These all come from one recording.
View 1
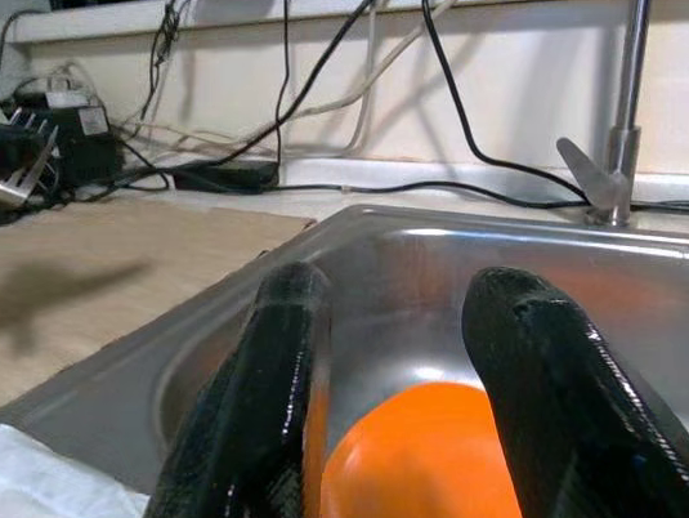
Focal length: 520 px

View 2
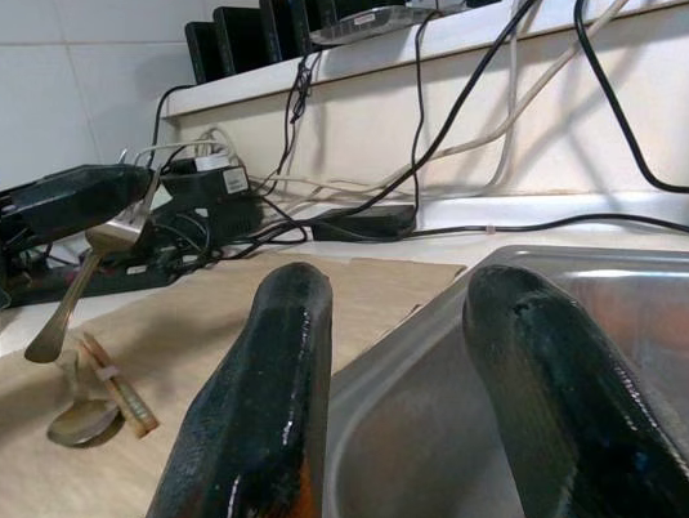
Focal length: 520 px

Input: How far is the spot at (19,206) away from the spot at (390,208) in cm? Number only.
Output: 44.7
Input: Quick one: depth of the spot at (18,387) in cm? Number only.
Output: 42.0
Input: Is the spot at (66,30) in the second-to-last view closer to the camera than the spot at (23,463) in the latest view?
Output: No.
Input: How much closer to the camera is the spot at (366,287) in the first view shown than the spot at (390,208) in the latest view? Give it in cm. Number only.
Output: 14.0
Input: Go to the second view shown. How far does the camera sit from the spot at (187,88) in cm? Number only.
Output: 87.5
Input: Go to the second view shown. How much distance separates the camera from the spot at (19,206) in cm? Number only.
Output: 26.0
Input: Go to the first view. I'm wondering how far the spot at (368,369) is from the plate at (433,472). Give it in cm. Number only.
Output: 16.9
